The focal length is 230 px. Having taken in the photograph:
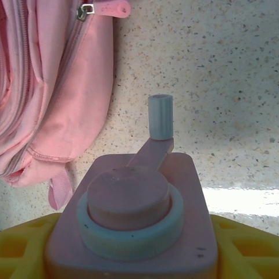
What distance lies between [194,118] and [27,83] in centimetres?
14.9

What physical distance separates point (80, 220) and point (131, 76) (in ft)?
0.612

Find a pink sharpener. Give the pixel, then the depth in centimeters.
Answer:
(129, 200), 6.2 centimeters

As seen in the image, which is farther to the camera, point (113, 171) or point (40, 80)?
point (40, 80)

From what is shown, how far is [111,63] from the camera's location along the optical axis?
213 millimetres

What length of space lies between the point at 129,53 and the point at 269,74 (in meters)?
0.124

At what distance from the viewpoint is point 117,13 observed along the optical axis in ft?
0.598

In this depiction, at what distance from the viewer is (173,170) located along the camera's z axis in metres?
0.103

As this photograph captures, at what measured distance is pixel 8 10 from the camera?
17.0 centimetres

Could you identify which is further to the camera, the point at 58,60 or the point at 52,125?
the point at 52,125

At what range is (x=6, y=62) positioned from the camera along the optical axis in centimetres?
19.7

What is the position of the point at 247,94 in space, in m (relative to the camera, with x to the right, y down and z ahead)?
(0.084, -0.034, 0.179)

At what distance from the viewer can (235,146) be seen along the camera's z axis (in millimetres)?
191

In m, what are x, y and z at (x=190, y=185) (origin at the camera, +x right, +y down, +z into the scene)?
(0.020, 0.018, 0.090)

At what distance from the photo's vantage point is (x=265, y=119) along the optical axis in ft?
0.579

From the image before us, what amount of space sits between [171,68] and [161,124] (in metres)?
0.120

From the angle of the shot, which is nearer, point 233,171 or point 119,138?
point 233,171

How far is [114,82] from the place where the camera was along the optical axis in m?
0.241
